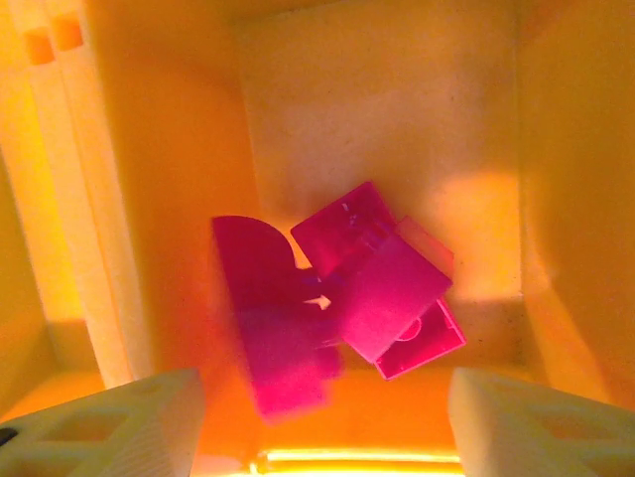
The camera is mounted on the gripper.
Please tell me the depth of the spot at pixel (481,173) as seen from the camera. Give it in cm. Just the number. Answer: 14
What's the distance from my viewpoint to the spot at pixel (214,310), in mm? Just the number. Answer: 115
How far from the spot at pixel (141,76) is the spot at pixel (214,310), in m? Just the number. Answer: 0.07
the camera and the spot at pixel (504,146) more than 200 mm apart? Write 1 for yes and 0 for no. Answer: 0
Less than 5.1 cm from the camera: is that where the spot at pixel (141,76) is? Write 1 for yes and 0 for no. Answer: 0
